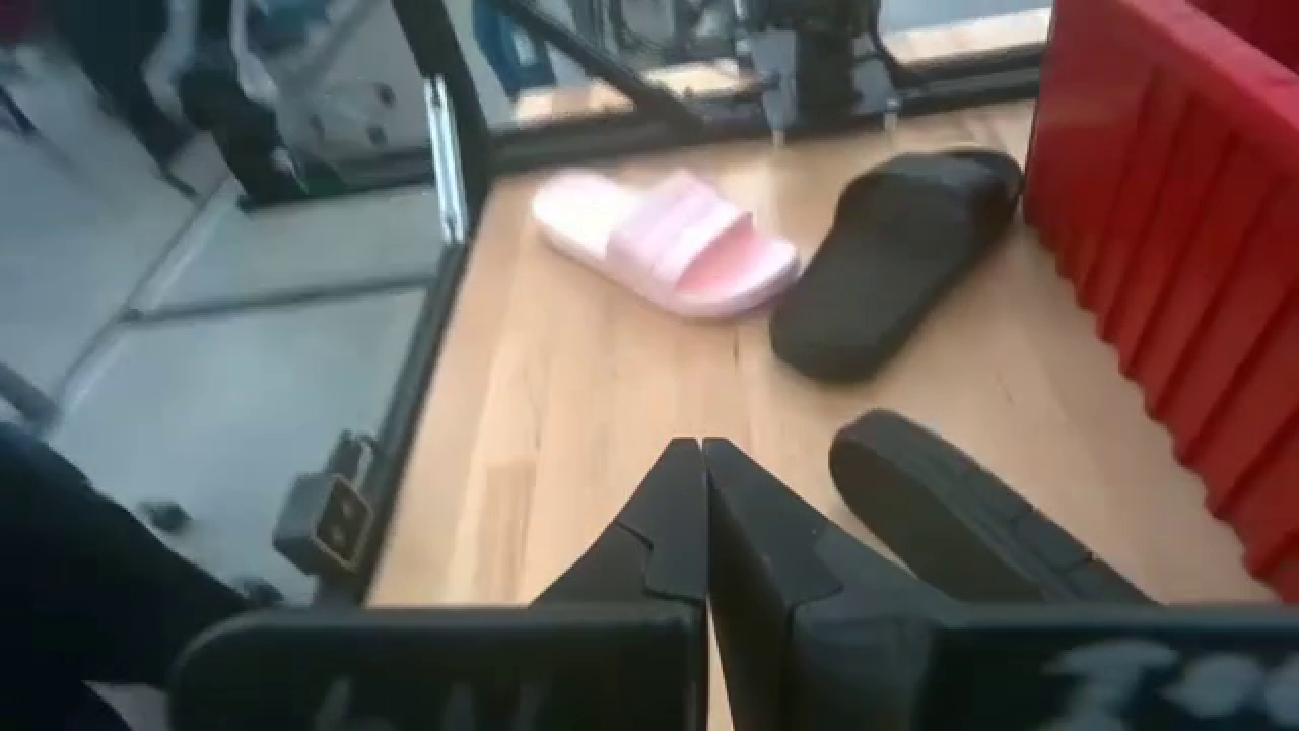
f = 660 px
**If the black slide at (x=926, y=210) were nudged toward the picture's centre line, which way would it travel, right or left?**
left

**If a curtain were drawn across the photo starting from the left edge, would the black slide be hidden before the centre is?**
no

